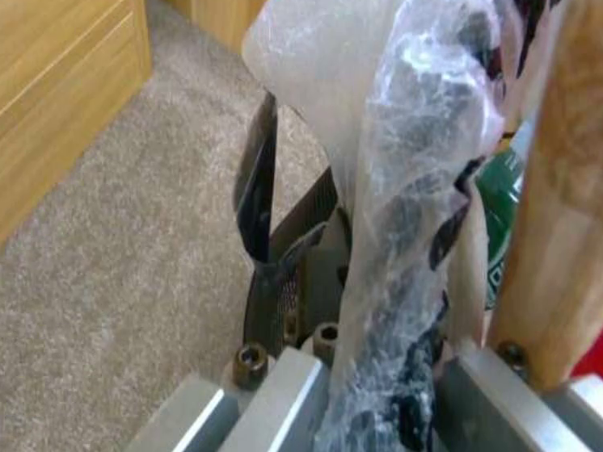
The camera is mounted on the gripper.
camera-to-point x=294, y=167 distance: 51.0 cm
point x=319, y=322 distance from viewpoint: 11.8 cm
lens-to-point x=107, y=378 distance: 34.8 cm
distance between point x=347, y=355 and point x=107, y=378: 32.4 cm
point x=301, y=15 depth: 12.4 cm
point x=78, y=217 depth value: 40.3 cm
